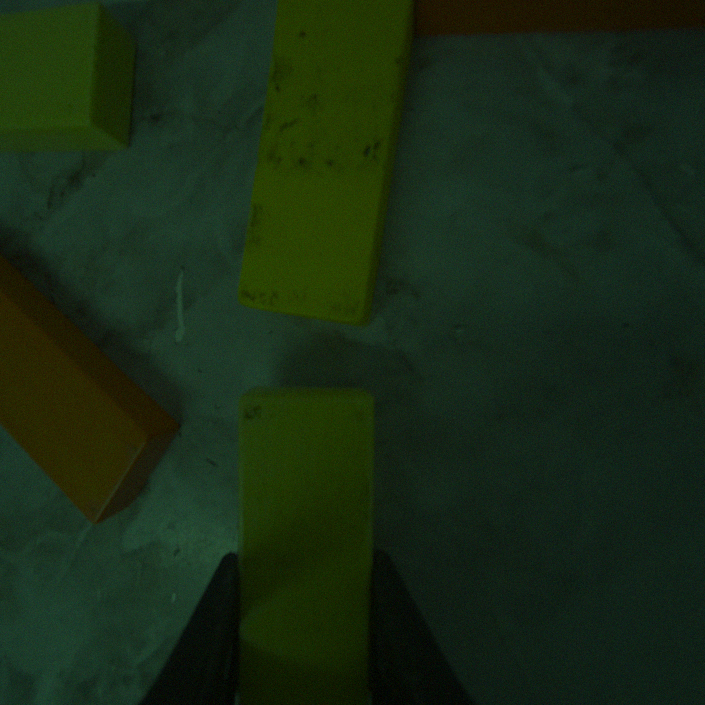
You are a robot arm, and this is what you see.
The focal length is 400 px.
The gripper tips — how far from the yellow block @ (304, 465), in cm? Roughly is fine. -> 3 centimetres
